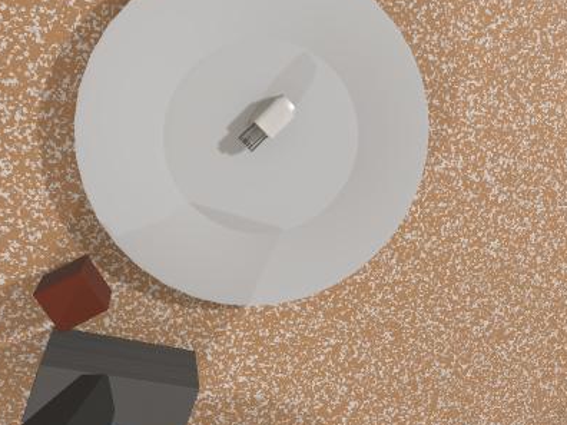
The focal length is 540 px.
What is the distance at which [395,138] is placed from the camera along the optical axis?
382 mm

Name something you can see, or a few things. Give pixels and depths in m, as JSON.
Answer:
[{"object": "plug", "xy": [268, 122], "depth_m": 0.354}, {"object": "plate", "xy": [209, 90], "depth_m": 0.355}, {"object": "cube", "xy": [73, 294], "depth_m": 0.347}, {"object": "block", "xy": [136, 379], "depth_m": 0.351}]

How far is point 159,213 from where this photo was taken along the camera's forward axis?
1.197 feet

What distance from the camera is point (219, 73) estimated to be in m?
0.35

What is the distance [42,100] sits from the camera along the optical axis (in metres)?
0.34

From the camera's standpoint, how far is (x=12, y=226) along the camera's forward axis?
1.177 ft

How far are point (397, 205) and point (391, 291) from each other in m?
0.08

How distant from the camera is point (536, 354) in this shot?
1.587 ft

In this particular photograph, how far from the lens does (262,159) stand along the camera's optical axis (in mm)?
375

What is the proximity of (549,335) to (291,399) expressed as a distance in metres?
0.24

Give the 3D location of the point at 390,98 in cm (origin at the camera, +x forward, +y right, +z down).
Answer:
(37.3, 7.5, -8.1)

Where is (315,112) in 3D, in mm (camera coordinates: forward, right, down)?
(374, 23, -69)

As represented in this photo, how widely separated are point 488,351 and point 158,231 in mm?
305

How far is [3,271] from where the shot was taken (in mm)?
365
